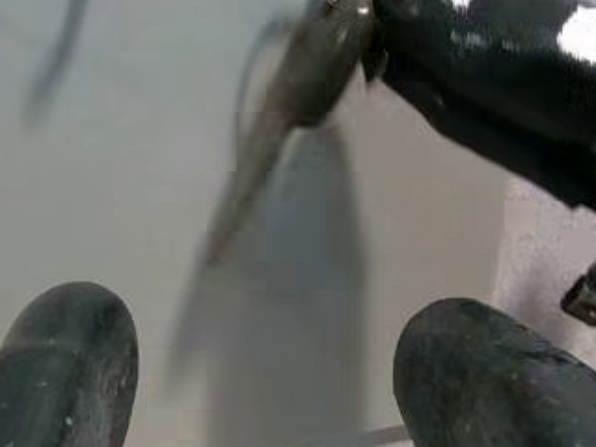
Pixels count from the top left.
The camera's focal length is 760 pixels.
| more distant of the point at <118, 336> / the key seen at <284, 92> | the key seen at <284, 92> |
